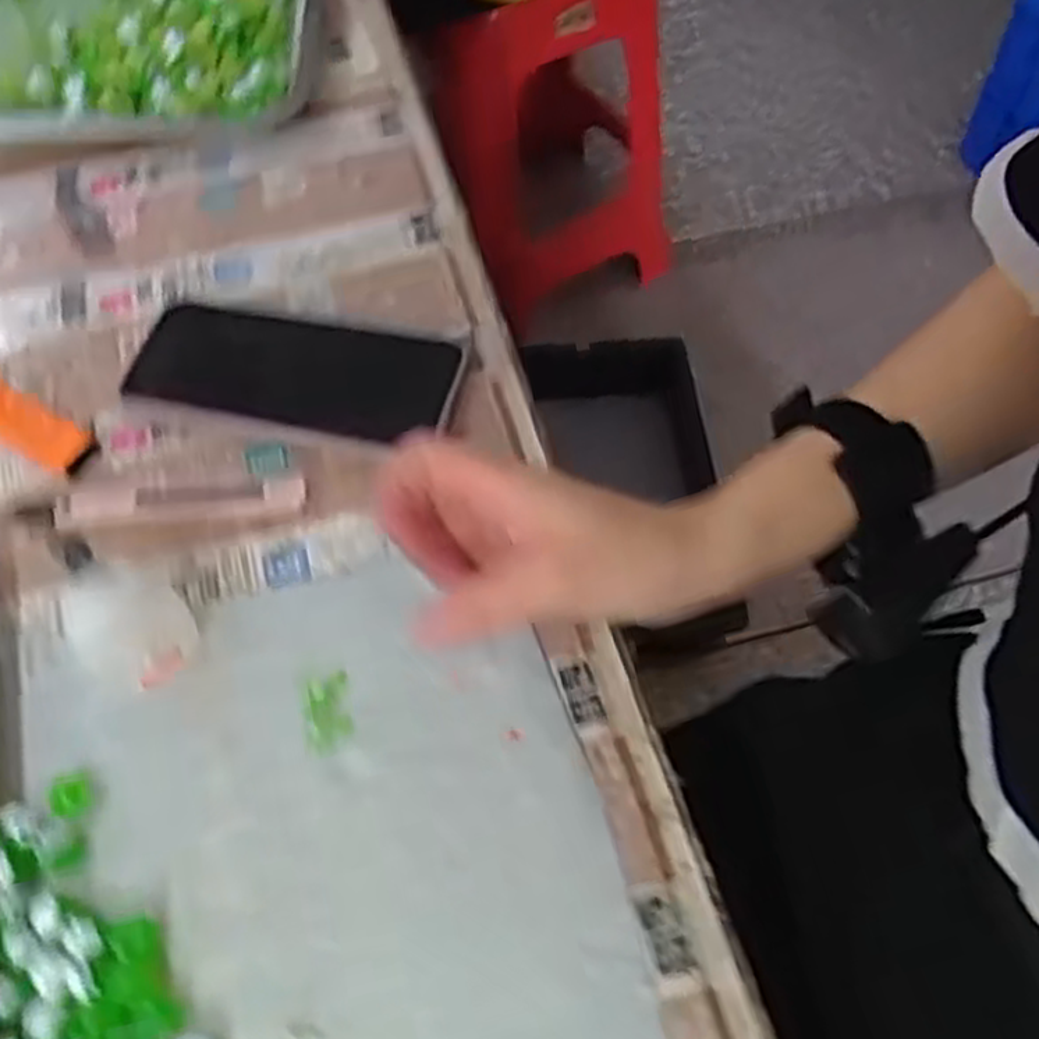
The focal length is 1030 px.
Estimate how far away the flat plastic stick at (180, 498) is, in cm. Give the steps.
Edges: (53, 511), (306, 495)
Real size parallel to the image plane ≈ 11.4 cm
Size in pixels = √((306 - 53)² + (511 - 495)²) = 254 px
Distance from the camera = focal length × real size / size in pixels = 1030 × 11.4 / 254 = 46.2 cm
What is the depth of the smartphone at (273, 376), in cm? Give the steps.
Edges: (137, 354), (456, 402)
Real size parallel to the image plane ≈ 15.8 cm
Size in pixels = √((456 - 137)² + (402 - 354)²) = 323 px
Distance from the camera = focal length × real size / size in pixels = 1030 × 15.8 / 323 = 50.4 cm
